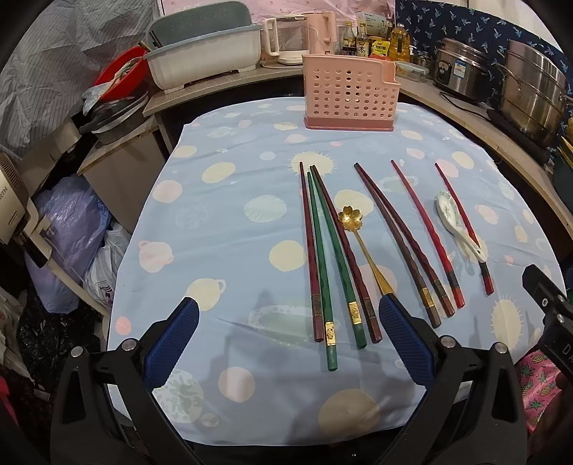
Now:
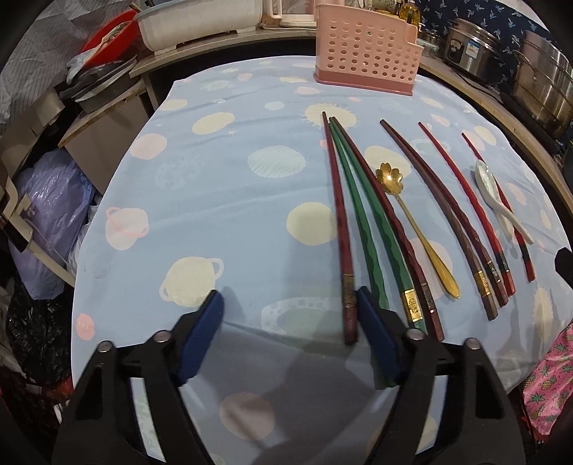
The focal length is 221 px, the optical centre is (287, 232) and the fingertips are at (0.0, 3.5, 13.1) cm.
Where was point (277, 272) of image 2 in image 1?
[261, 289]
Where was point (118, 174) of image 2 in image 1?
[144, 214]
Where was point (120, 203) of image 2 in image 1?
[149, 238]
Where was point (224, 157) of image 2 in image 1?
[226, 204]
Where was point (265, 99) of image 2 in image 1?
[260, 149]
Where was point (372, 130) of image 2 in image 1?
[346, 174]
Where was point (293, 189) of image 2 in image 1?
[275, 230]
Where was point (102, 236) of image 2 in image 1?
[137, 262]
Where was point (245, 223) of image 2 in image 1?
[241, 255]
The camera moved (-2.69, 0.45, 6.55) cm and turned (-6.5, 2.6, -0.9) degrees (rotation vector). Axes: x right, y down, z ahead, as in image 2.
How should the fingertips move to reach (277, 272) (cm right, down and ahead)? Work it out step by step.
Same point in image 1: (261, 289)
Lens distortion: small
Without the rotation = (261, 289) rotated by (6.5, -2.6, 0.9) degrees = (251, 263)
Shift in x = 251 - 277 = -26 px
Pixels from centre = 251 - 287 = -36 px
Depth = (focal length · move right - pixels from centre · move ahead) / shift = (221 · (-2.69) - (-36) · 6.55) / (-26) = (-594.49 - (-235.8)) / (-26) = -358.69 / (-26) = 13.8 cm
Right of the camera = (x - centre x) · depth / focal length = (277 - 287) · 13.8 / 221 = -0.6 cm
Down from the camera = (y - centre y) · depth / focal length = (272 - 232) · 13.8 / 221 = 2.5 cm
From the fingertips = (right, down, depth) - fingertips = (-0.6, 2.5, 13.8) - (0.0, 3.5, 13.1) = (-0.6, -1.0, 0.7) cm
Is that point where the fingertips would close? maybe
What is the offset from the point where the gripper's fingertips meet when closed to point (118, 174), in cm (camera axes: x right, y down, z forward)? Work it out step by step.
Same point in image 1: (144, 214)
Lens distortion: too large to triangulate
Estimated depth ≈ 17.5 cm
Right of the camera ≈ -17.7 cm
Down from the camera ≈ -6.1 cm
From the fingertips = (right, down, depth) - fingertips = (-17.7, -6.1, 17.5) - (0.0, 3.5, 13.1) = (-17.7, -9.6, 4.4) cm
Is that point where the fingertips would close? no
